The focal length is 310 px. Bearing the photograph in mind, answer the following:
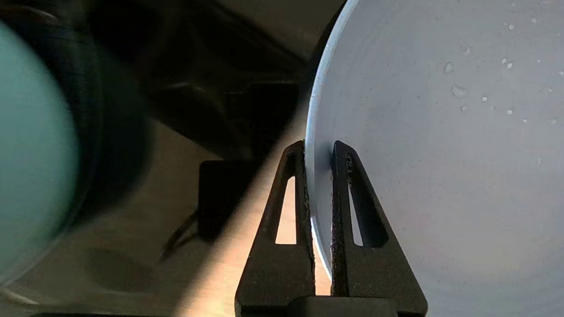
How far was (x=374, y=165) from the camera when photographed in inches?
6.01

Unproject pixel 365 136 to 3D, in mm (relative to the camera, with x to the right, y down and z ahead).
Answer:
(42, -11, 154)

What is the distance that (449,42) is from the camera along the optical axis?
152 millimetres

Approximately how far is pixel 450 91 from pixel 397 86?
0.029m

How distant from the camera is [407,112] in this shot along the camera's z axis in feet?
0.503

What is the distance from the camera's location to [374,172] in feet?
0.497

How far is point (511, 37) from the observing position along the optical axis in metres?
0.149

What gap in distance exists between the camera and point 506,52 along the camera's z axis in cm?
15.0

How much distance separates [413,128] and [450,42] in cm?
4.7

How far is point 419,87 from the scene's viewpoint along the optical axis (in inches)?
6.04

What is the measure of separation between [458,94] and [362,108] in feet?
0.170

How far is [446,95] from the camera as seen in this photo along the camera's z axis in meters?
0.156

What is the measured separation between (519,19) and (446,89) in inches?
1.79

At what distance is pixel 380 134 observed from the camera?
153 mm

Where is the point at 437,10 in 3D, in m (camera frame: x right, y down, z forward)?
(0.074, -0.070, 0.145)

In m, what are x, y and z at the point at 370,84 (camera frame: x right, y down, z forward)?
(0.042, -0.035, 0.147)
